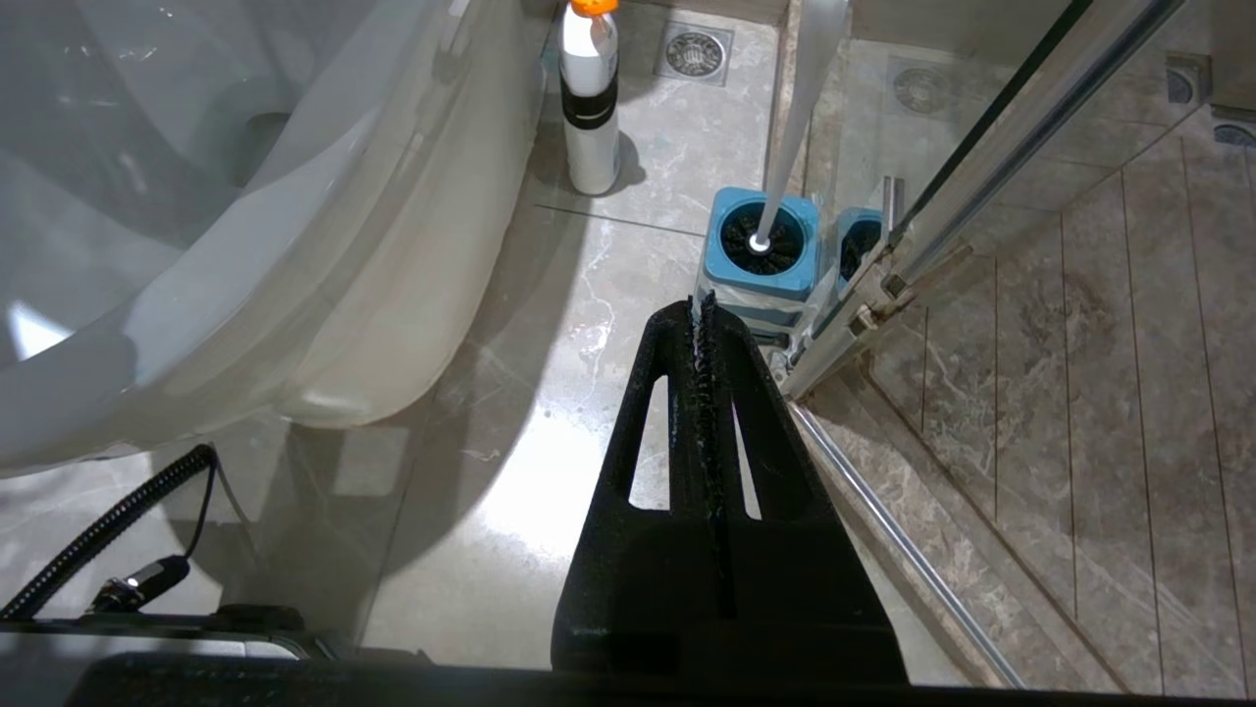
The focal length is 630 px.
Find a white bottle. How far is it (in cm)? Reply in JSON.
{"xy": [591, 35], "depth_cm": 56.1}
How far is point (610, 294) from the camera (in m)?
0.729
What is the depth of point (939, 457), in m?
0.644
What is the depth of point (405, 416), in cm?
67.0
